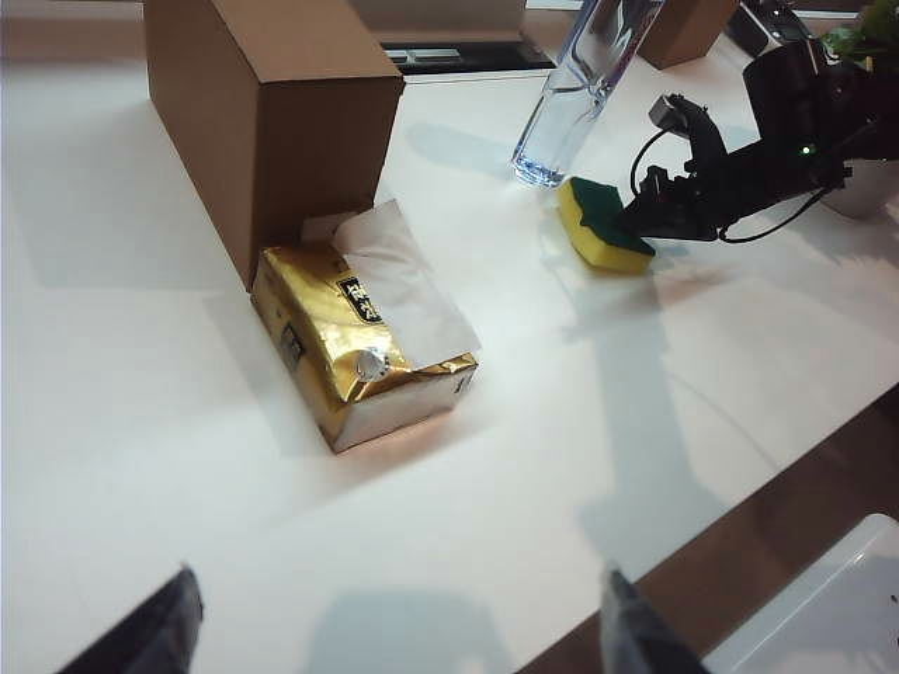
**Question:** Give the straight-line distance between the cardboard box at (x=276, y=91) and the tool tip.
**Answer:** 12.6 inches.

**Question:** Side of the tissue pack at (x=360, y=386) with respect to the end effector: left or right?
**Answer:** Left.

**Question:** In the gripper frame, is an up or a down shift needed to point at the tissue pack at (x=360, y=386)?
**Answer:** Down.

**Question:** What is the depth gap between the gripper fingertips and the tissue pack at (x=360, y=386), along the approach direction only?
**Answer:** 10.1 inches.

